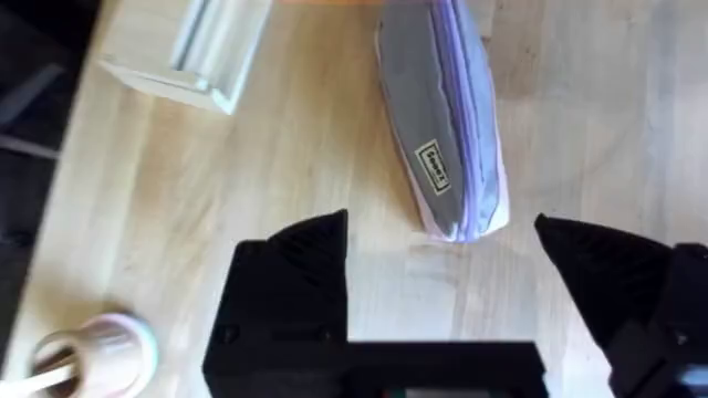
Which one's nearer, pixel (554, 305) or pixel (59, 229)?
pixel (554, 305)
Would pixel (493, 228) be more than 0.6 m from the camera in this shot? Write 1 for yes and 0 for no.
0
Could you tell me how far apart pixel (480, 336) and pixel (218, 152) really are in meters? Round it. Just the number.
0.29
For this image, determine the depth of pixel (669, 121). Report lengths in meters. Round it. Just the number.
0.35
